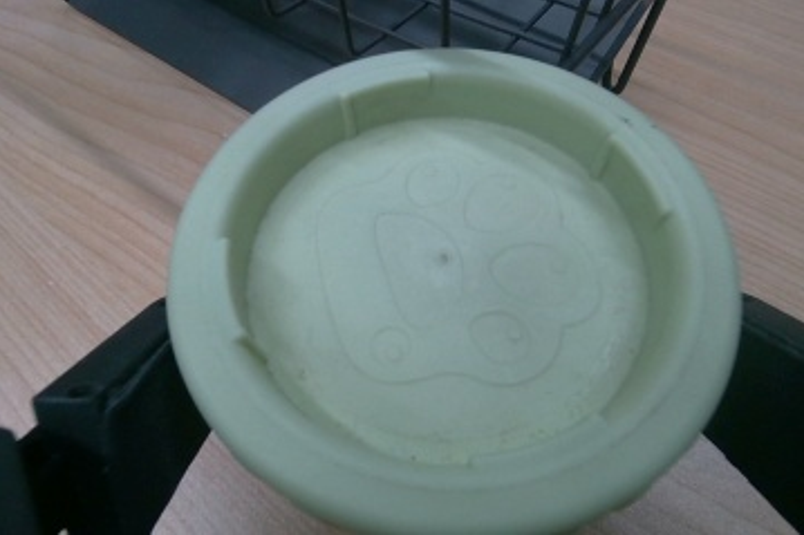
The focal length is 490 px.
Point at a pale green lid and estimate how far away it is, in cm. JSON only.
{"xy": [455, 294], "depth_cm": 7.0}
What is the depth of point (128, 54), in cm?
20.3
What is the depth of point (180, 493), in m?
0.119
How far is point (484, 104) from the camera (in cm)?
8.3
